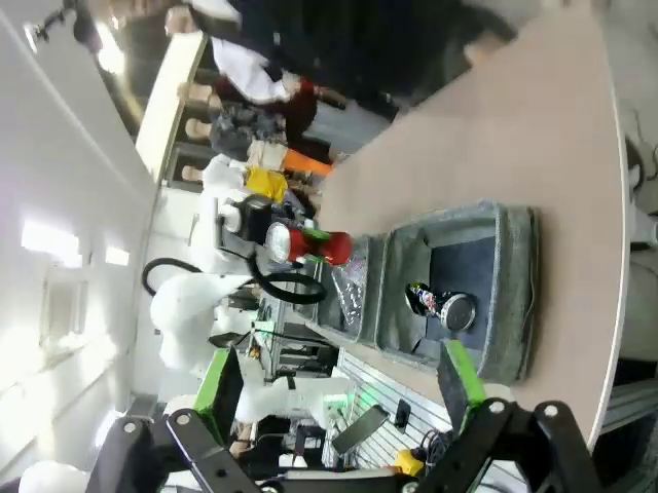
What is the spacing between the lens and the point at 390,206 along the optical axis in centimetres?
86.4

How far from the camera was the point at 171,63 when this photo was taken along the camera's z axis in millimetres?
4781

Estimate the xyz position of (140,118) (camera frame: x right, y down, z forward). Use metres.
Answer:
(-2.885, -2.071, 4.915)

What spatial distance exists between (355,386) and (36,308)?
255.6 centimetres

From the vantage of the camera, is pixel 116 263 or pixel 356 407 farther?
pixel 116 263

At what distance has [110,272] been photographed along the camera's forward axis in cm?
402.7

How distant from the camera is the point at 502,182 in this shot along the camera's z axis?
1.654 feet

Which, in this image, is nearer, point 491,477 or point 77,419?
point 491,477

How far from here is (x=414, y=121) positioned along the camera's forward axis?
0.794 meters

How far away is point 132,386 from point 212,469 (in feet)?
20.011

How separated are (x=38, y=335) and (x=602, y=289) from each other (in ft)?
10.696

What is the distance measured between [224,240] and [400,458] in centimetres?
61.9

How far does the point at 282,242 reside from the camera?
52.7cm

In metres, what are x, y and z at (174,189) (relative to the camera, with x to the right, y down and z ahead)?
(-2.636, -1.102, 5.890)

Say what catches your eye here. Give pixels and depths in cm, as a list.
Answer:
- basket (515,268): 38.8 cm
- dark can (437,304): 52.6 cm
- held red can (306,244): 52.0 cm

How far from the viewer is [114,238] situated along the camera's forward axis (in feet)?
13.360

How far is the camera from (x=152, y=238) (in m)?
5.859

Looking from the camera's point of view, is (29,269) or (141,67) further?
(141,67)
